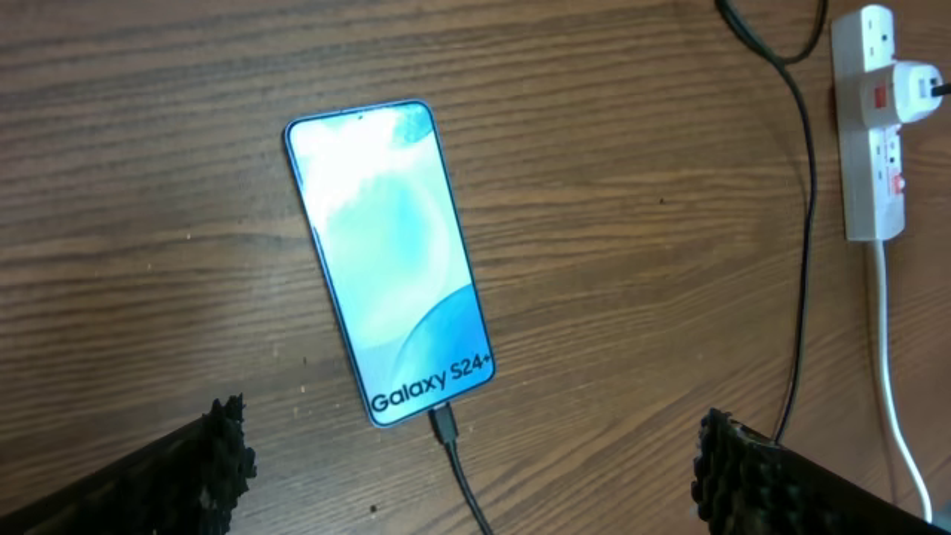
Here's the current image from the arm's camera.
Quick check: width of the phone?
About 7.4 cm.
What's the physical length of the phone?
Somewhere around 15.7 cm.
